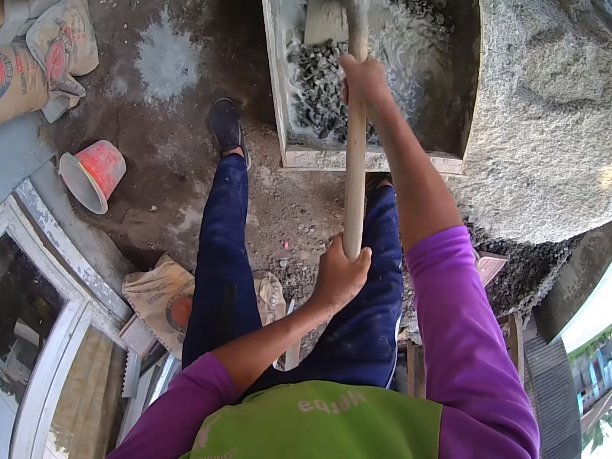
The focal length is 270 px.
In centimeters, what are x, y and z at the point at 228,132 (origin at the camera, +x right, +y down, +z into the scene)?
(-23.8, -30.7, 76.8)

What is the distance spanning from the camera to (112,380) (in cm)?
99.5

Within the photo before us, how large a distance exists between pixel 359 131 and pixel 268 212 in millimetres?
705

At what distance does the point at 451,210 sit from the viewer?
32.2 cm

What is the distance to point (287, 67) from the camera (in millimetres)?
586

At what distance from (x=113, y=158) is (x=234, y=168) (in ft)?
1.70

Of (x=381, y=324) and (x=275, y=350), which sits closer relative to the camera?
(x=275, y=350)

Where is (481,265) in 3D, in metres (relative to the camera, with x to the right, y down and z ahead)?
(0.924, 0.185, 1.155)

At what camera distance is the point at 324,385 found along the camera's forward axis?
0.890 ft

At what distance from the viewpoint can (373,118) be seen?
1.251 feet

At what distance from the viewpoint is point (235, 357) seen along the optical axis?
34.5 cm

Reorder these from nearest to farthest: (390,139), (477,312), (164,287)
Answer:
(477,312) → (390,139) → (164,287)

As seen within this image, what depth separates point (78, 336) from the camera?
32.24 inches

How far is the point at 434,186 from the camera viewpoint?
0.33 metres

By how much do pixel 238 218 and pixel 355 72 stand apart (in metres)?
0.47

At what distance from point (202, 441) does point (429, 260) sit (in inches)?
13.00

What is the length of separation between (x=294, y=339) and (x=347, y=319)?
0.23 metres

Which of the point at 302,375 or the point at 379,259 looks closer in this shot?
the point at 302,375

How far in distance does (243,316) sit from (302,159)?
367mm

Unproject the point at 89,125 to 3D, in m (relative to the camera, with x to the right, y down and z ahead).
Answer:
(-0.870, -0.430, 0.746)

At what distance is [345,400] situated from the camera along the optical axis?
0.786 feet

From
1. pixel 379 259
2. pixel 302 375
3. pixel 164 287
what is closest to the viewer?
pixel 302 375

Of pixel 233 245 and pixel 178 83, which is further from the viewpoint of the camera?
pixel 178 83
